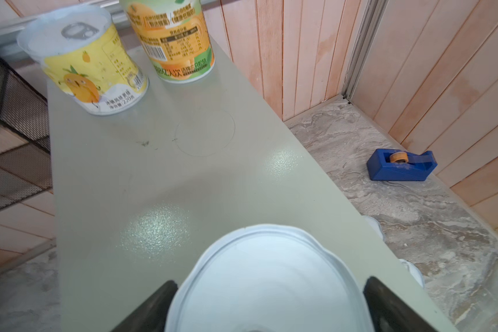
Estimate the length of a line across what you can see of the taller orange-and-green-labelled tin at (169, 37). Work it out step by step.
Real size ~ 6.8 cm
Opposite edges: (141, 44), (207, 28)
Apparent size = sqrt((207 - 141)**2 + (44 - 28)**2) = 68 px
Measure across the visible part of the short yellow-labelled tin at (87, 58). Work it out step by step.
Real size ~ 7.5 cm
Opposite edges: (57, 86), (117, 31)
Apparent size = sqrt((117 - 57)**2 + (86 - 31)**2) = 81 px
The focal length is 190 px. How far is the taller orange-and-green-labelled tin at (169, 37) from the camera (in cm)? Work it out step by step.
Distance from the camera = focal length * real size / apparent size = 190 * 6.8 / 68 = 19.0 cm
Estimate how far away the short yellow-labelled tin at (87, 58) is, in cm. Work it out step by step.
Distance from the camera = focal length * real size / apparent size = 190 * 7.5 / 81 = 17.6 cm
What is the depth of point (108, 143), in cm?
19.2
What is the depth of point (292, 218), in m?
0.153
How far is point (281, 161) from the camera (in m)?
0.177
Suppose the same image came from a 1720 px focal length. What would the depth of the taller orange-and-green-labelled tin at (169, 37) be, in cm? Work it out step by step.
Distance from the camera = focal length * real size / apparent size = 1720 * 6.8 / 68 = 172.0 cm
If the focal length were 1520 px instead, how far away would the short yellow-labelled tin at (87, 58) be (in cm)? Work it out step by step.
Distance from the camera = focal length * real size / apparent size = 1520 * 7.5 / 81 = 140.7 cm
